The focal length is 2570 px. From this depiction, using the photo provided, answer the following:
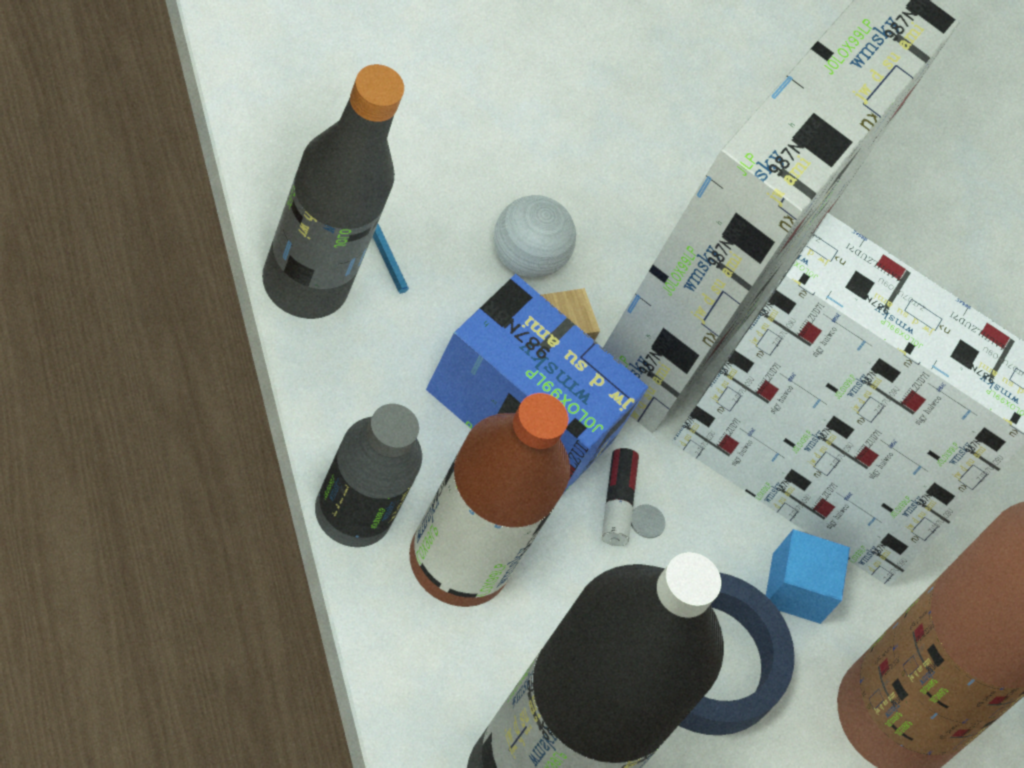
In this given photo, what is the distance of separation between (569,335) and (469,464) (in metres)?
0.174

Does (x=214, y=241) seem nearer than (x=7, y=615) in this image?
No

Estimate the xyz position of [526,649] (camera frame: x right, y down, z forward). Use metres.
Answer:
(0.009, 0.170, 1.641)

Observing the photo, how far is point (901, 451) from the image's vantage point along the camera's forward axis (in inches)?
63.80

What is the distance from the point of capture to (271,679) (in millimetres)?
2434

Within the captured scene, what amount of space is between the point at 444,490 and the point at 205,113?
1.202 ft

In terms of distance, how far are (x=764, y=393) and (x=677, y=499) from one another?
0.375 ft

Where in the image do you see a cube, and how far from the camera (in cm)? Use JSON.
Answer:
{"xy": [807, 576], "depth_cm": 167.4}

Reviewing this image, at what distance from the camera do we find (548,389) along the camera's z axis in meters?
1.644

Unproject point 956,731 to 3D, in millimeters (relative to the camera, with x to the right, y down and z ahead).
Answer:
(277, 217, 1600)

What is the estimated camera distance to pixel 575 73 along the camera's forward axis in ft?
6.149

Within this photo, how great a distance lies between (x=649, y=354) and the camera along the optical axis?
1684 mm

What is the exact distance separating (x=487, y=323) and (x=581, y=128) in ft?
0.829

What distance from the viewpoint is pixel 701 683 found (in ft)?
4.547

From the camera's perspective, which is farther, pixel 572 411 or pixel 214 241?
pixel 214 241

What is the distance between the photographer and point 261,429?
2.559 meters

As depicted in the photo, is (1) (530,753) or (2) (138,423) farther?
(2) (138,423)

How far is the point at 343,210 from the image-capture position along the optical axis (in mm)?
1600

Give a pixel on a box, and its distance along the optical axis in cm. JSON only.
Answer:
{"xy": [772, 193], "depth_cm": 150.7}
